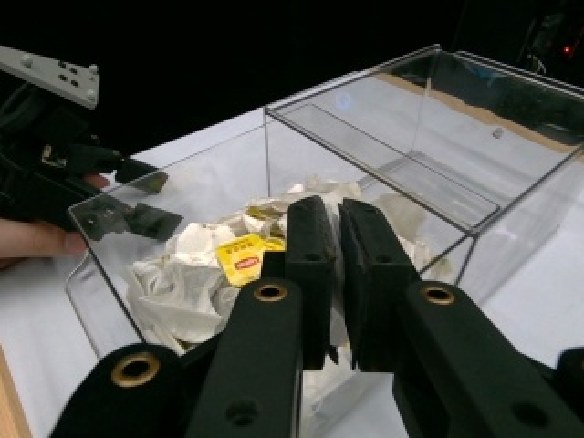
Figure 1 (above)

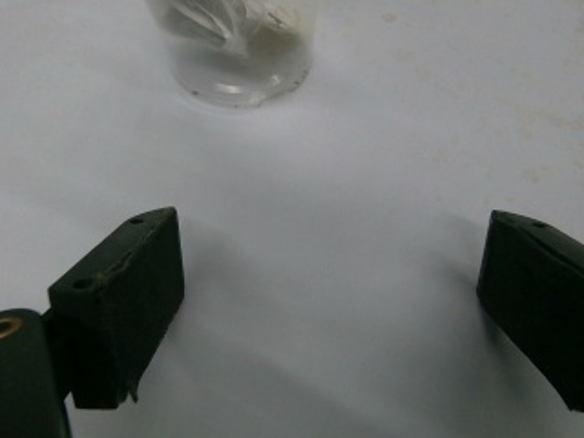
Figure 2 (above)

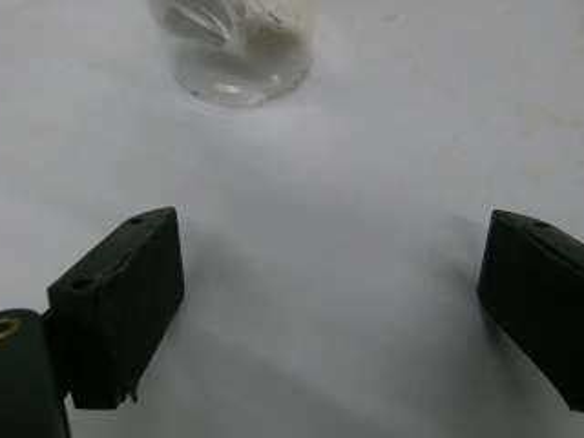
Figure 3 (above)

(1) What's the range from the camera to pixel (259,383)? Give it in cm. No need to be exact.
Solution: 9 centimetres
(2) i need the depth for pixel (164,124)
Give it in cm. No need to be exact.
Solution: 13 centimetres
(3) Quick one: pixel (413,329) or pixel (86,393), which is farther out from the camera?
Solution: pixel (413,329)
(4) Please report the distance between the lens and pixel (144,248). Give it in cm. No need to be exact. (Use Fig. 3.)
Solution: 7 centimetres
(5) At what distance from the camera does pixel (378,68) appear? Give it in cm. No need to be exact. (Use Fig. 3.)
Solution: 14 centimetres
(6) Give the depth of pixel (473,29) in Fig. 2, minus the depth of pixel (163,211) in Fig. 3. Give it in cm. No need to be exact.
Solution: 6 centimetres
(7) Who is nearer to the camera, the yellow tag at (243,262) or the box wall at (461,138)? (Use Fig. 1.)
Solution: the yellow tag
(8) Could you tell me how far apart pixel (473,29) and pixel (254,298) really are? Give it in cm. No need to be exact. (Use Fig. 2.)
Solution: 13 centimetres
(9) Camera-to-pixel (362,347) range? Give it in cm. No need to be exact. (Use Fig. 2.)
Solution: 10 centimetres
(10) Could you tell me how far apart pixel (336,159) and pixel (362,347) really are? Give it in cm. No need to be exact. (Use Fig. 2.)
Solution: 6 centimetres
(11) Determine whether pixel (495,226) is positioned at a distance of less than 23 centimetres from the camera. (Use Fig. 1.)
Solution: yes
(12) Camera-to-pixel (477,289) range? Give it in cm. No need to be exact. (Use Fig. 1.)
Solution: 24 centimetres
